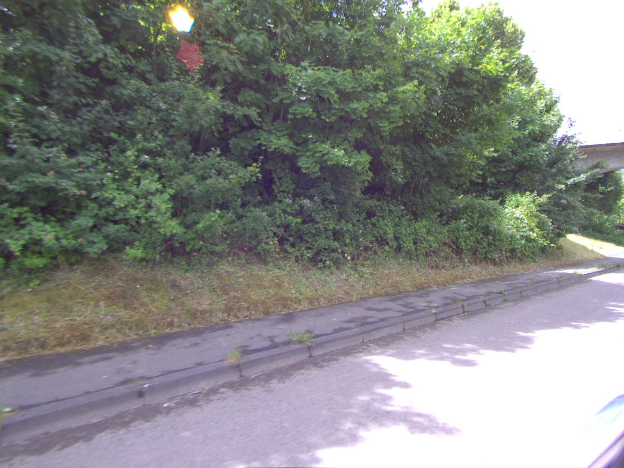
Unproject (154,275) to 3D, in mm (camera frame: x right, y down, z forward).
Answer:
(-2392, 601, 5755)

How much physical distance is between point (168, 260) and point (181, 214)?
88cm

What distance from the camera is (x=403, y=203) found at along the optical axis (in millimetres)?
12024

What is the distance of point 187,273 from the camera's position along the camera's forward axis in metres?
6.09

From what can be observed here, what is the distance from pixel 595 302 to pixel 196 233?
27.6ft

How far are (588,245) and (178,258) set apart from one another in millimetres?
24563

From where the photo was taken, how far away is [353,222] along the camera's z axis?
9.52m

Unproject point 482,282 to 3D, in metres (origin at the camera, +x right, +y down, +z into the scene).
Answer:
(4.41, 1.21, 10.39)

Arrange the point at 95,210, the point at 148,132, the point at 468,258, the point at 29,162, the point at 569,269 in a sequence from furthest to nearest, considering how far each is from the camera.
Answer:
the point at 569,269 → the point at 468,258 → the point at 148,132 → the point at 95,210 → the point at 29,162

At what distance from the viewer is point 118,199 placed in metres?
5.04

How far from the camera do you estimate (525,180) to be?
17391 mm

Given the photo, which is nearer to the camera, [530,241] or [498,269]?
[498,269]

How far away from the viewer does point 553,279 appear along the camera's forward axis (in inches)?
446

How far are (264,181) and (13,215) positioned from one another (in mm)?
6164

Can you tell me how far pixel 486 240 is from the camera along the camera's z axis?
41.6ft

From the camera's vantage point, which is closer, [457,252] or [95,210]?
[95,210]

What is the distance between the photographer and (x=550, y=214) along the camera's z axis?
16.8m

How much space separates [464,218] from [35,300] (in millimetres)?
10664

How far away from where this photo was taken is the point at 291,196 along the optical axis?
29.3ft

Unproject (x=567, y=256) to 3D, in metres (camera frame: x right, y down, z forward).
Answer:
(11.39, 0.96, 18.08)

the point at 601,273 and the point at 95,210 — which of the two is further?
the point at 601,273

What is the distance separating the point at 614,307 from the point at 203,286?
7.99m

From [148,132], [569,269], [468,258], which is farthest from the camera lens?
[569,269]
